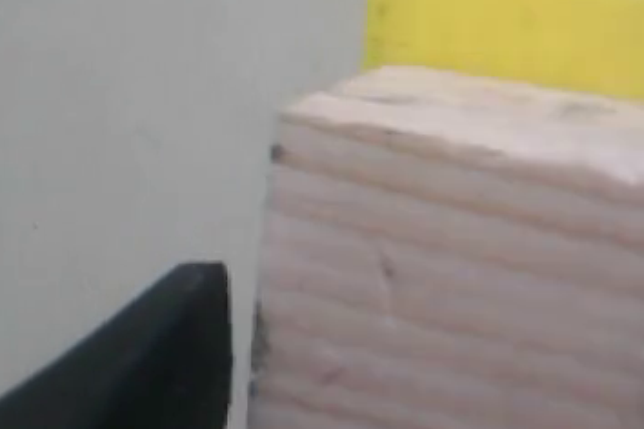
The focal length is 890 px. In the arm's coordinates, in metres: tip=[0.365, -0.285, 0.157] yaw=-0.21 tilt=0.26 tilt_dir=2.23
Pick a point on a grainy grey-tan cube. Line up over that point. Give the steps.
Grainy grey-tan cube: pixel (466, 319)
Going straight down, the gripper lands at: (464, 332)
Gap right in the image ≈ 0.004 m
Gap up in the image ≈ 0.010 m
Image right, in the arm's axes = (cos(yaw), sin(yaw)) = (cos(-0.21), sin(-0.21)) = (0.978, -0.208)
Image up, in the arm's axes = (-sin(yaw), cos(yaw)) = (0.208, 0.978)
Move = gap right × image right + gap up × image up = 0.004 × (0.978, -0.208) + 0.010 × (0.208, 0.978) = (0.006, 0.009) m
Goal = tip + move = (0.365, -0.285) + (0.006, 0.009) = (0.371, -0.276) m
Length of the move = √(0.006² + 0.009²) = 0.011 m
Lined up before the move (within 0.02 m)? 0.011 < 0.02, so yes
